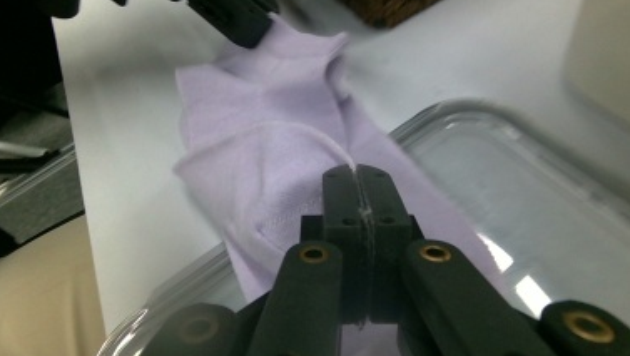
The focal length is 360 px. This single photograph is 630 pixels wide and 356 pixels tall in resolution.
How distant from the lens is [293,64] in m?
0.18

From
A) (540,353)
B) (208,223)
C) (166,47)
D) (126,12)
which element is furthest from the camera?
(126,12)

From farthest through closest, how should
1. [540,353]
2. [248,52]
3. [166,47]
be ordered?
[166,47]
[248,52]
[540,353]

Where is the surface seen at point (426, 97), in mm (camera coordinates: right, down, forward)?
(53, -38, 170)

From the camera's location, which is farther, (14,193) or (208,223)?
(14,193)

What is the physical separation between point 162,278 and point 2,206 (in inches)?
56.91

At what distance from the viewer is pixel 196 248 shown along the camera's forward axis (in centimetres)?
15.8

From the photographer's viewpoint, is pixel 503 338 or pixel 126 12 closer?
pixel 503 338

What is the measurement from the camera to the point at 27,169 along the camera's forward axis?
1.26 metres

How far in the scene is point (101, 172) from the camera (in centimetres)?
20.1

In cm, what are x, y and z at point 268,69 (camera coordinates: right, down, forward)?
(-2.4, -5.5, 18.4)

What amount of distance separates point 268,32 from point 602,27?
141 mm

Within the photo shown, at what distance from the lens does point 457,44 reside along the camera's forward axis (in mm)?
182

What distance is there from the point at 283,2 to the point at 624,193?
0.700ft

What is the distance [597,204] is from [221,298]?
0.446 ft

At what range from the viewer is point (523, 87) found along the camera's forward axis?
159mm

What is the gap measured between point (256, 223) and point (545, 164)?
0.367 feet

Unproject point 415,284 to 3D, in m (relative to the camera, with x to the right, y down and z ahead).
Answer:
(0.018, 0.019, 0.065)

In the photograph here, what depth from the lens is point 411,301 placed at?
2.85 inches

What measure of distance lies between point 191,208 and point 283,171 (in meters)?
0.05

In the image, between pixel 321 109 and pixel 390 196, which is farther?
pixel 321 109

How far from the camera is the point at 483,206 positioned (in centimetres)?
13.5

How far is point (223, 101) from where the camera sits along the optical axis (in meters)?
0.19
